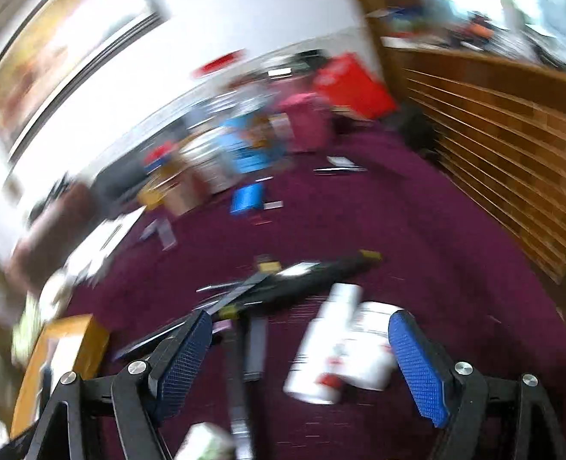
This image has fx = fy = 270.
Q: how far away is pixel (221, 279) from the camera in this shot
[A] 12.1 inches [B] 8.6 inches
A: [A]
Q: What's the distance to the box located at (84, 340) from the camera position?
[A] 10.3 inches [B] 6.0 inches [C] 3.4 inches
A: [A]
Q: Which is closer: pixel (133, 207), pixel (364, 22)?
[A] pixel (133, 207) [B] pixel (364, 22)
A: [A]
